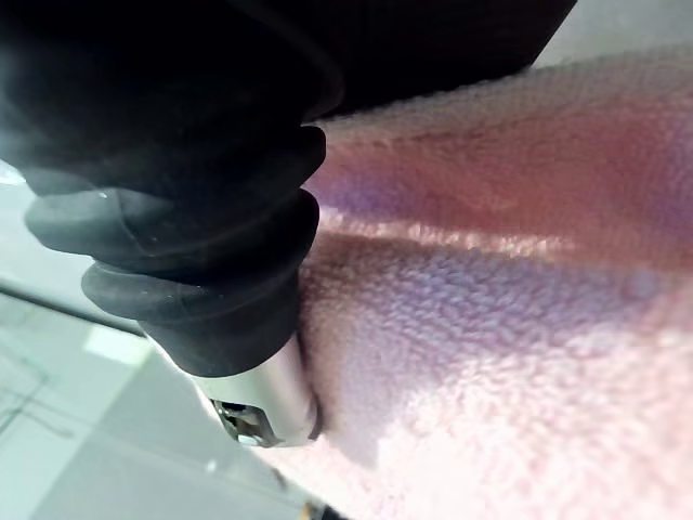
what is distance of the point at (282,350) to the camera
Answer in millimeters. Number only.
75

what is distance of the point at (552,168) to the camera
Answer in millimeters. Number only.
110

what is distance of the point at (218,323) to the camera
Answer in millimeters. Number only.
63

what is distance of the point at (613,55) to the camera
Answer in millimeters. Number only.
86

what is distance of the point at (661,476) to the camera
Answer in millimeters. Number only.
94

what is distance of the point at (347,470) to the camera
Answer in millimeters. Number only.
96

